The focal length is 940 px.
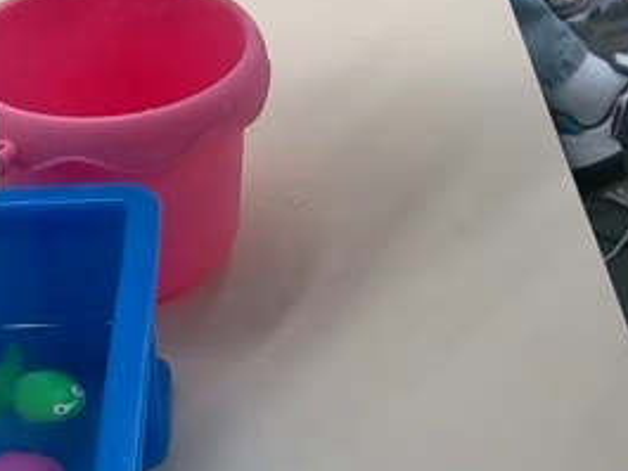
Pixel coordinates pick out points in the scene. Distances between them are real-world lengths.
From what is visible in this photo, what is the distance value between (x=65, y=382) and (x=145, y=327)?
0.068m

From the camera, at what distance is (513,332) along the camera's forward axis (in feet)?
1.074

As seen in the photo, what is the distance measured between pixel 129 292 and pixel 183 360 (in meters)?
0.086

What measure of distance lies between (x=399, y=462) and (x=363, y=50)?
238 mm

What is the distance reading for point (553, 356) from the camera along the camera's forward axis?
0.319m

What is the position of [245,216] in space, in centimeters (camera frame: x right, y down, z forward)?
(-2.8, -0.8, 36.8)

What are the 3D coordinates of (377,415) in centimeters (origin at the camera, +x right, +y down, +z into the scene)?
(1.9, 5.6, 29.8)

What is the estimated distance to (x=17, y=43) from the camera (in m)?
0.322

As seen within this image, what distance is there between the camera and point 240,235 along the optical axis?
360 millimetres

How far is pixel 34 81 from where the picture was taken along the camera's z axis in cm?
33.2

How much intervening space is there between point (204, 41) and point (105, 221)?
0.333ft

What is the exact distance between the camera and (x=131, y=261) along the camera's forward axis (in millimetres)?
240

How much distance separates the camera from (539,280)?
34.6 cm

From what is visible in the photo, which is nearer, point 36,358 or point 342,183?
point 36,358

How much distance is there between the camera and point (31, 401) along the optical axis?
272 millimetres

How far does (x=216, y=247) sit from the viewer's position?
0.333m

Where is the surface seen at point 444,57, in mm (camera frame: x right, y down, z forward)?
(63, -88, 457)

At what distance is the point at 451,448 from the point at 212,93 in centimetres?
13.0

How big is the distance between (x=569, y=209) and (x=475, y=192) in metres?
0.037
